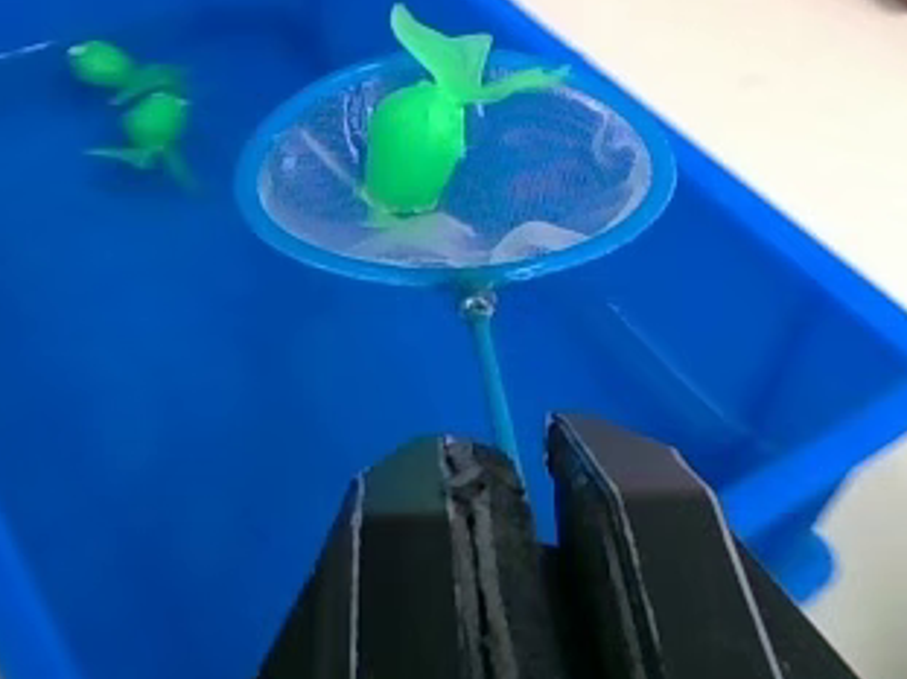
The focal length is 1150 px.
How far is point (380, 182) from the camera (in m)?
0.200
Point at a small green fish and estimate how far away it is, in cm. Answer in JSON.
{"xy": [156, 123], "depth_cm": 36.5}
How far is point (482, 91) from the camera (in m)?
0.208
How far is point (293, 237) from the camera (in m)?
0.189
